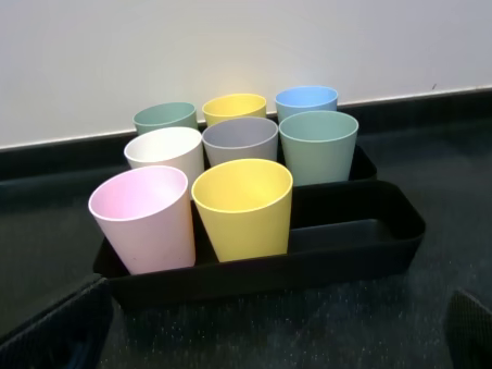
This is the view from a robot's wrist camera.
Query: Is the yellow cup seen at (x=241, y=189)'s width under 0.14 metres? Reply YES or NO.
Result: YES
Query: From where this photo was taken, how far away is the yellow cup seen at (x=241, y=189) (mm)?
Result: 300 millimetres
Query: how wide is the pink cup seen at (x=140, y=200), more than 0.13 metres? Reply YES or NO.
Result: NO
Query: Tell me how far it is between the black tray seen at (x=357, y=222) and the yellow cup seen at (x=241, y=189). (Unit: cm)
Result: 12.4 centimetres
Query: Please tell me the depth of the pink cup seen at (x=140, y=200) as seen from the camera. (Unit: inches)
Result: 11.7 inches
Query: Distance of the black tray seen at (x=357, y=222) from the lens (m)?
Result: 0.344 metres
